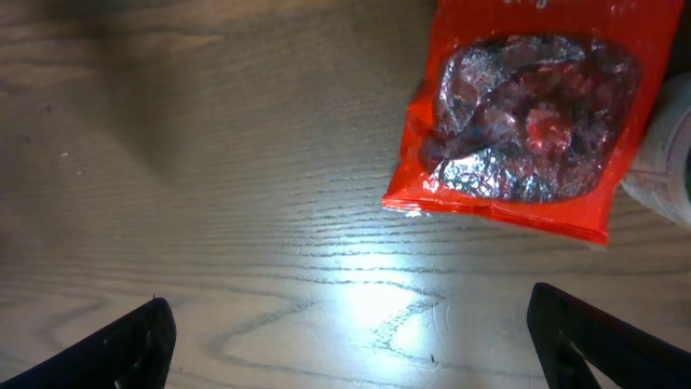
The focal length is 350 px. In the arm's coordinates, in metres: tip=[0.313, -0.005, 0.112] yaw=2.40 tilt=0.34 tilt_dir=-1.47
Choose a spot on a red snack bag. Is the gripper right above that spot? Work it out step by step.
Red snack bag: pixel (526, 117)
Spot straight below the gripper: (395, 211)
Gap right in the picture: about 0.059 m
Gap up in the picture: about 0.055 m
Picture right, in the arm's axes = (cos(yaw), sin(yaw)) = (cos(2.40), sin(2.40)) = (-0.737, 0.675)
Picture up, in the arm's axes = (-sin(yaw), cos(yaw)) = (-0.675, -0.737)
Move = gap right * picture right + gap up * picture up = 0.059 * (-0.737, 0.675) + 0.055 * (-0.675, -0.737) = (-0.081, -0.001) m
Target = tip + move = (0.313, -0.005) + (-0.081, -0.001) = (0.232, -0.006) m
Distance to move = sqrt((-0.081)^2 + (-0.001)^2) = 0.081 m
Lined up (within 0.02 m)? 0.081 >= 0.02, so no
